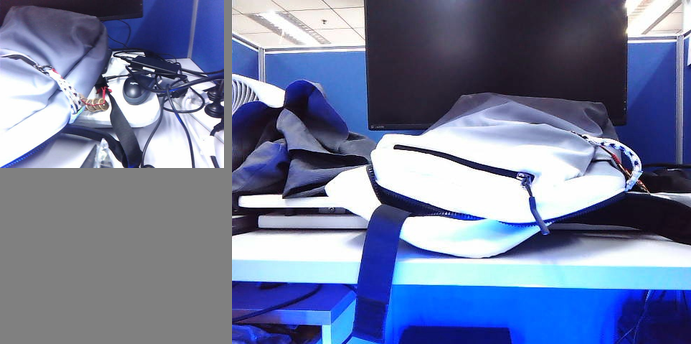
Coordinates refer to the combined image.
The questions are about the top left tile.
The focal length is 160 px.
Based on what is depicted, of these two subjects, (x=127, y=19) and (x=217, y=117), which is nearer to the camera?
(x=217, y=117)

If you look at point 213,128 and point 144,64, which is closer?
point 213,128

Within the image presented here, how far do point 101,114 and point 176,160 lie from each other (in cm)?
15.1

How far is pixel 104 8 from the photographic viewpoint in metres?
0.500

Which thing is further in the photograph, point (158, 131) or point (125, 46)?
point (125, 46)

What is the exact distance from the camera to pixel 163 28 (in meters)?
0.618

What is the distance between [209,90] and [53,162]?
13.42 inches

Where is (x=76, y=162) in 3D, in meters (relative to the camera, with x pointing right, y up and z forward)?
(-0.065, -0.136, 0.275)

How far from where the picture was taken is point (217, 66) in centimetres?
46.8

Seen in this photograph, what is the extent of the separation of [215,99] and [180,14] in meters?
0.389

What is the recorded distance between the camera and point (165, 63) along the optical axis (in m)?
0.412

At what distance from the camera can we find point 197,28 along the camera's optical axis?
572 millimetres

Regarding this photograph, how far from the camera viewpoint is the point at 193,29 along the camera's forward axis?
0.597 m

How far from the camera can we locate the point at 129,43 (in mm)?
657

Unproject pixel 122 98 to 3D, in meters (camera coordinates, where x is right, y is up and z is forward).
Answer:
(0.019, -0.034, 0.350)

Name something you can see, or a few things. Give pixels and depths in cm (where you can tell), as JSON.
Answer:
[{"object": "dark mouse", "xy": [134, 92], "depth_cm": 33.2}, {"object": "dark strap", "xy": [122, 130]}, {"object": "backpack", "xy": [42, 70]}]

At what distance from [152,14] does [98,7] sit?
21.5 centimetres

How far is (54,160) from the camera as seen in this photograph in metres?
0.282
